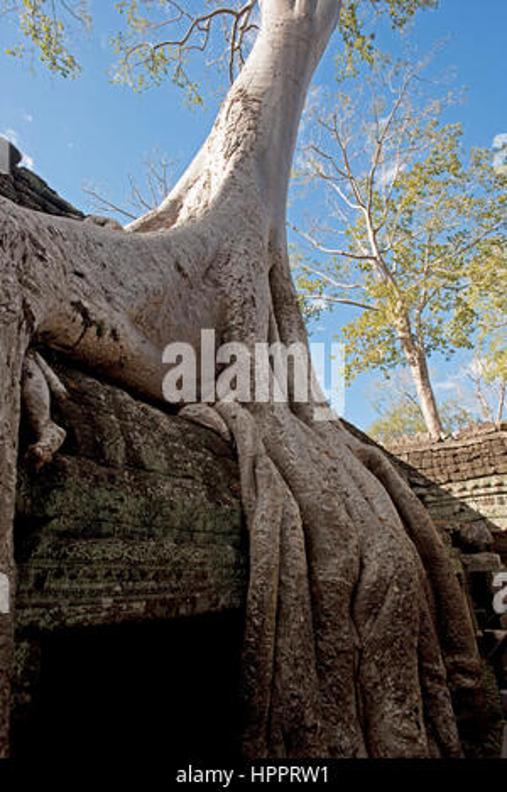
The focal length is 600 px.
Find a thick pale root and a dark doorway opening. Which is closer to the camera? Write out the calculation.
Thick pale root: at (41, 409), depth ≈ 307.3 cm
Dark doorway opening: at (137, 691), depth ≈ 344.6 cm
Comparison: 307.3 < 344.6
Closer to the camera: thick pale root
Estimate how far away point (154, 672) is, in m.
3.561
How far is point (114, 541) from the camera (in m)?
2.946
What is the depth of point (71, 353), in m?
4.433
